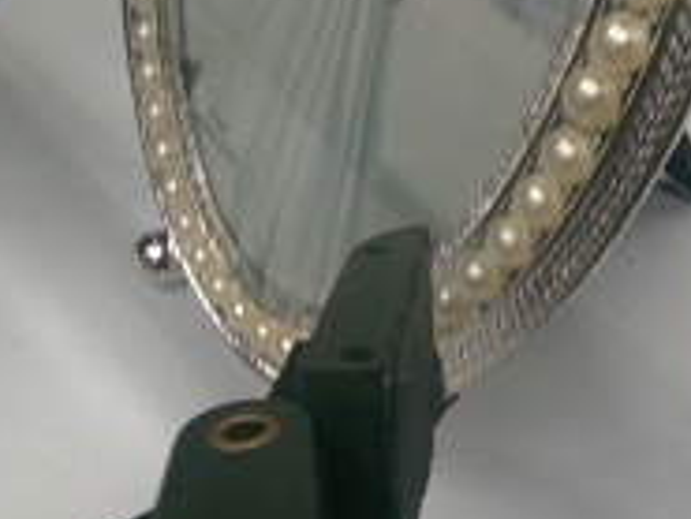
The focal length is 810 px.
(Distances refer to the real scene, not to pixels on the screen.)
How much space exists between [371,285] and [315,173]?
0.213 feet

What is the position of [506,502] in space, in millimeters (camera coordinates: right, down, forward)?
(32, 48, 159)

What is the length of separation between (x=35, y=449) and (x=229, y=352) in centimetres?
4.0

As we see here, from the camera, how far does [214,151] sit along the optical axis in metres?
0.170

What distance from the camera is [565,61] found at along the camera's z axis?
111 mm

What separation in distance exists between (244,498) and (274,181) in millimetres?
100

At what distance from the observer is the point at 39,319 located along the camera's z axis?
0.190 m

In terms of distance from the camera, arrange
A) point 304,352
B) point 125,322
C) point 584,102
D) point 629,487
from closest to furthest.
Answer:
point 304,352 < point 584,102 < point 629,487 < point 125,322

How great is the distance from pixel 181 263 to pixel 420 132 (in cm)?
6.9

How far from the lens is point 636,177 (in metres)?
0.105

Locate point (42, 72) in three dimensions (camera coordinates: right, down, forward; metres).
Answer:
(-0.080, -0.051, 0.237)

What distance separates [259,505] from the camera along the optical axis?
0.211 feet

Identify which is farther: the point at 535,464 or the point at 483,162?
the point at 535,464

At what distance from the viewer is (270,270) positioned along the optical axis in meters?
0.159

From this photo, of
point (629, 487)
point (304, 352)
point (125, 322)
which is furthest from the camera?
point (125, 322)

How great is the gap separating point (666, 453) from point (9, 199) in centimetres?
16.2

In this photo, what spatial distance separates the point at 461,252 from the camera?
0.404 ft

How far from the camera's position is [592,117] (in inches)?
4.22

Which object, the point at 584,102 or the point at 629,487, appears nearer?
the point at 584,102

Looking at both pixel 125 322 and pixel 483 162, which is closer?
pixel 483 162

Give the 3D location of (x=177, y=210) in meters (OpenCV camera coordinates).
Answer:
(-0.033, -0.010, 0.178)

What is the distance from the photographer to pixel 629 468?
0.160m

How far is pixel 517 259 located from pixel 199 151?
8.0 centimetres
